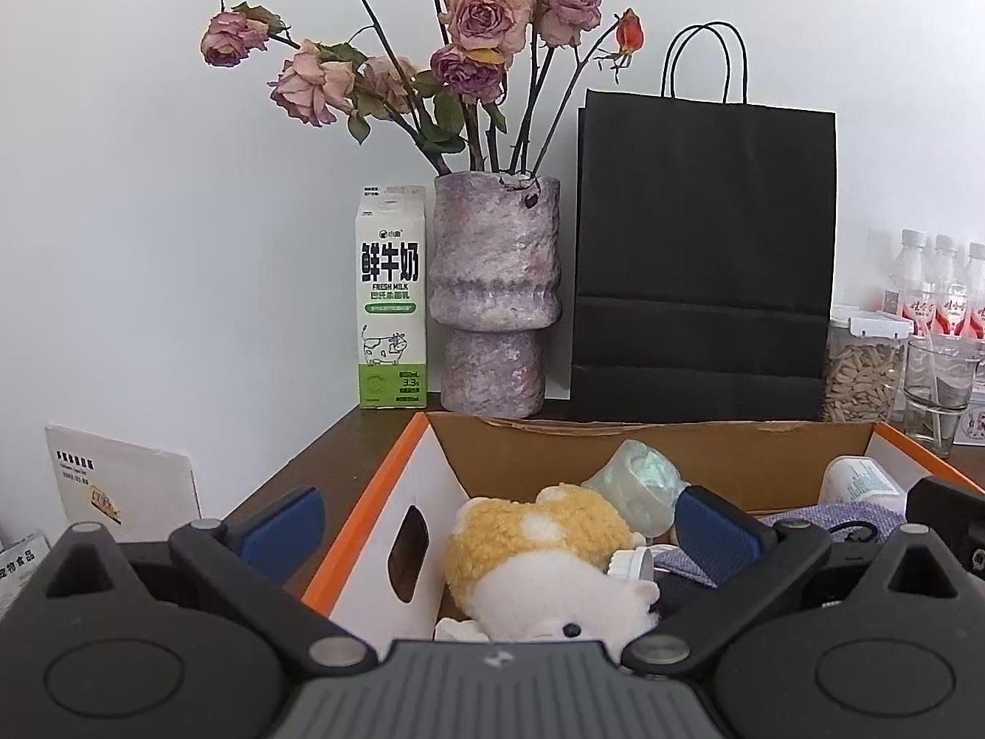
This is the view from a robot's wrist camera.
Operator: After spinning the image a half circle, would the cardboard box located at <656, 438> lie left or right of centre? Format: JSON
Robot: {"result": "left"}
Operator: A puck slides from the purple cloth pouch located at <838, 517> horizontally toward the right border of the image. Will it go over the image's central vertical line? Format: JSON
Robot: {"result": "no"}
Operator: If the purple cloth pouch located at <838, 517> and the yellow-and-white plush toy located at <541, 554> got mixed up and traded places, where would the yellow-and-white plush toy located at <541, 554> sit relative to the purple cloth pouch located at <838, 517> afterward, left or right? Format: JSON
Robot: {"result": "right"}
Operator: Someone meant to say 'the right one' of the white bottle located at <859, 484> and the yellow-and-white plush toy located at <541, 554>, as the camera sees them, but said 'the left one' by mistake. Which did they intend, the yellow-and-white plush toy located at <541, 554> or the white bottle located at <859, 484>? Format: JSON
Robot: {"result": "the white bottle"}
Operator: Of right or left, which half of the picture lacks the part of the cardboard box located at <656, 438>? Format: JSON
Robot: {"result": "left"}
